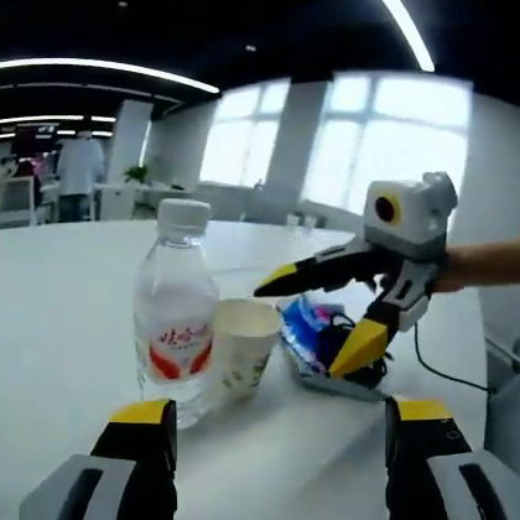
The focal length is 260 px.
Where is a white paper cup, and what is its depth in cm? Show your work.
Pixel: (248, 325)
Edges: (226, 393), (253, 300)
Size in the image = √((253 − 226)² + (393 − 300)²) = 97 px
Actual size ≈ 9.7 cm
Distance = focal length × actual size / size in the image = 260 × 9.7 / 97 = 26.0 cm
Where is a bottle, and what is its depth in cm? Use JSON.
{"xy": [176, 295], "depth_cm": 14.5}
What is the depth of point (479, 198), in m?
1.692
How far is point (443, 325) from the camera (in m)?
0.560
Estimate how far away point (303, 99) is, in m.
2.721
